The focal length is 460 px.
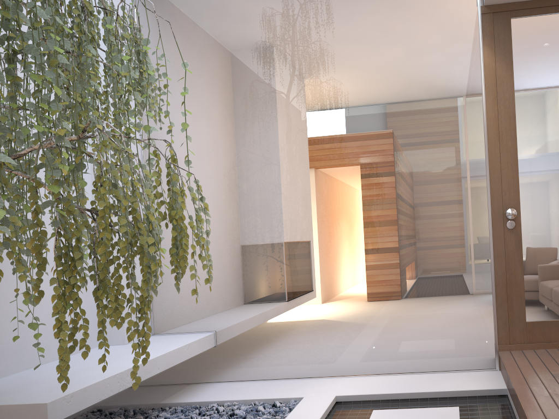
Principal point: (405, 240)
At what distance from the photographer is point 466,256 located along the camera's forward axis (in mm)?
3294

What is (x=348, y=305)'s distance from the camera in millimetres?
3371

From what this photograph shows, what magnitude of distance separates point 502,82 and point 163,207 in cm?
266

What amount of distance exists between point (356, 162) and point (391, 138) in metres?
0.30

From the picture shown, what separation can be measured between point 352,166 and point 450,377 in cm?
167

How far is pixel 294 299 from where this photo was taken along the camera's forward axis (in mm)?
3404

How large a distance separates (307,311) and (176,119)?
5.84 ft

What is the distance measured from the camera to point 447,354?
10.9 ft

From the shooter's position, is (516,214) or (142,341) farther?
(516,214)

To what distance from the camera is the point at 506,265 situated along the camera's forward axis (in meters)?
3.27

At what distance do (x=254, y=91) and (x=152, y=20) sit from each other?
0.98 metres

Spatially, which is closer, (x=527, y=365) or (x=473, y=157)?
(x=527, y=365)

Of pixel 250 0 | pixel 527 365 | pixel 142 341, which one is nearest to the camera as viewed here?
pixel 142 341

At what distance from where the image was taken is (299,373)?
11.2 feet

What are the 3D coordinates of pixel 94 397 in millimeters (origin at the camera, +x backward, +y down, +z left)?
(-2272, 780, 1543)

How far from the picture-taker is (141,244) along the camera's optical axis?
142cm

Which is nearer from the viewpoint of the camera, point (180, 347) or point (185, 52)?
point (180, 347)

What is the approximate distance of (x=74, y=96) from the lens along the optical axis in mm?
1465

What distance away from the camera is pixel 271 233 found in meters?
3.41

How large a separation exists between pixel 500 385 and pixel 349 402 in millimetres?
987

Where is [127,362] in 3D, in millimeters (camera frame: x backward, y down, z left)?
(-2671, 710, 1623)

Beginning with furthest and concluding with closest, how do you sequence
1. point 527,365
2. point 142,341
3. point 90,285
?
point 90,285 → point 527,365 → point 142,341

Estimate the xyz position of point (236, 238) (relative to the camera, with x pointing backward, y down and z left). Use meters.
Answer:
(-3.44, -0.02, 1.29)
